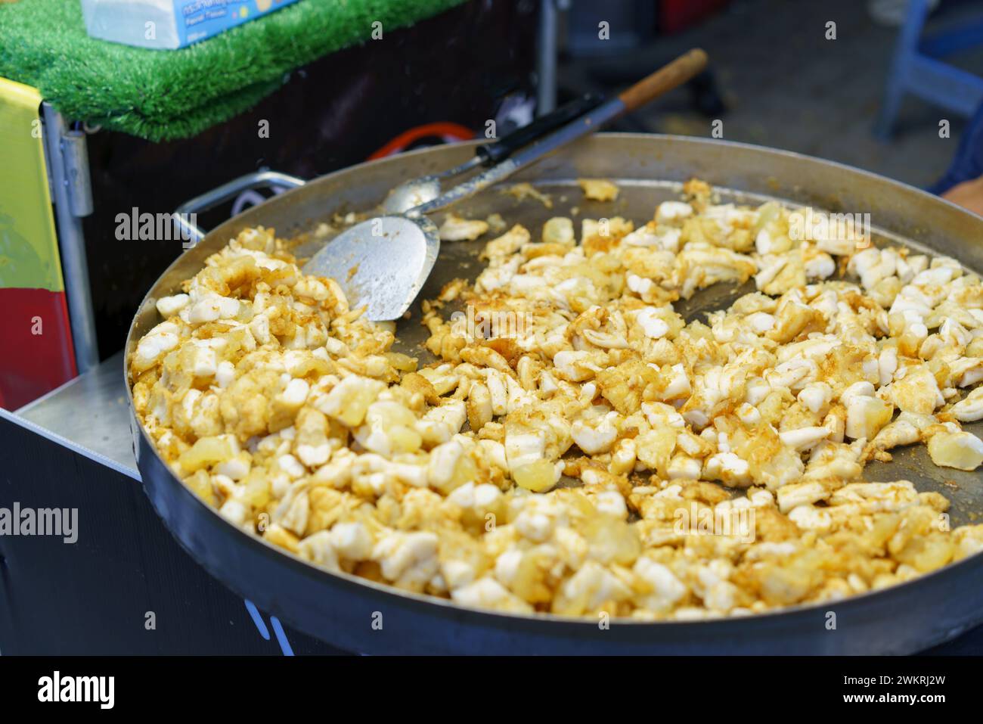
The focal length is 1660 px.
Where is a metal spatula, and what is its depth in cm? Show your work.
Location: (416, 238)
Endpoints: (342, 285), (702, 52)
Span in the image = √((702 − 342)² + (285 − 52)²) = 429 px
True span ≈ 39.5 cm
Distance from the camera = focal length × true span ÷ span in the image = 1660 × 39.5 ÷ 429 = 152.8 cm
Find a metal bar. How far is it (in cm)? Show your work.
Location: (71, 237)
Endpoints: (48, 104), (88, 369)
Span in the image = √((88 − 48)² + (369 − 104)²) = 268 px
True span ≈ 24.3 cm
Distance from the camera = focal length × true span ÷ span in the image = 1660 × 24.3 ÷ 268 = 150.5 cm
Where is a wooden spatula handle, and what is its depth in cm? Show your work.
Location: (665, 79)
Endpoints: (624, 104), (706, 54)
Span in the image = √((706 − 624)² + (104 − 54)²) = 96 px
True span ≈ 10.0 cm
Distance from the camera = focal length × true span ÷ span in the image = 1660 × 10.0 ÷ 96 = 172.9 cm
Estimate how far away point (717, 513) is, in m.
1.260
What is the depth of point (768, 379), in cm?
139.6
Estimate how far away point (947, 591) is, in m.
1.167
